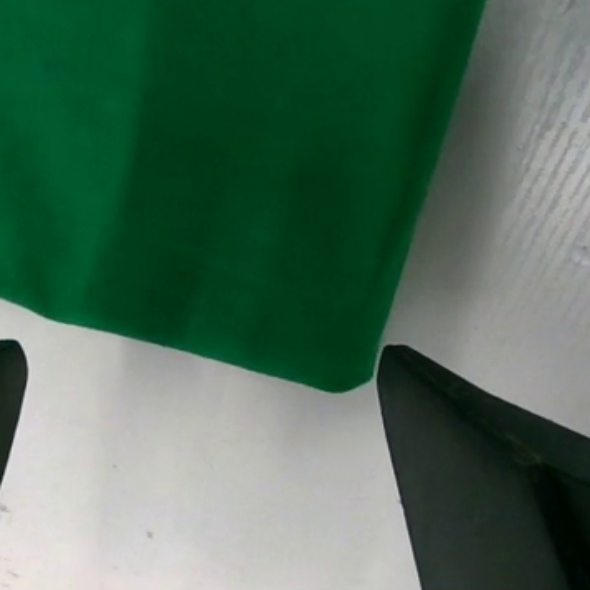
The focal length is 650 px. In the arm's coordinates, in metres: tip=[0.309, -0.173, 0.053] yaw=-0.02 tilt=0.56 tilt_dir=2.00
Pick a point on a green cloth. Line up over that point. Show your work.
Green cloth: at (141, 106)
Spot straight below the gripper: (233, 303)
Error right in the picture ≈ -0.024 m
Error up in the picture ≈ 0.052 m
Picture right, in the arm's axes = (cos(yaw), sin(yaw)) = (cos(-0.02), sin(-0.02)) = (1.000, -0.020)
Picture up, in the arm's axes = (-sin(yaw), cos(yaw)) = (0.020, 1.000)
Move = error right · picture right + error up · picture up = -0.024 · (1.000, -0.020) + 0.052 · (0.020, 1.000) = (-0.023, 0.052) m
Goal = tip + move = (0.309, -0.173) + (-0.023, 0.052) = (0.286, -0.121) m
Distance to move = √((-0.023)² + 0.052²) = 0.057 m
Lined up to begin with (within 0.02 m)? 0.057 ≥ 0.02, so no
